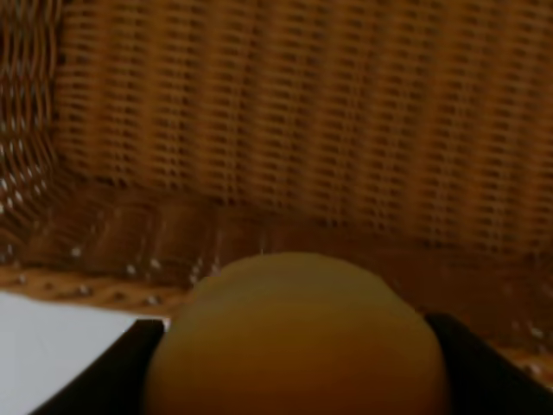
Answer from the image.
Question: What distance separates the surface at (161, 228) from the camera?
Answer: 21.8 centimetres

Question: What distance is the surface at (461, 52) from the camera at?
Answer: 23.8 centimetres

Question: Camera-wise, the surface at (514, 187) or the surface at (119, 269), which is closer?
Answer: The surface at (119, 269)

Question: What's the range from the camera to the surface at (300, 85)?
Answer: 24.0 centimetres

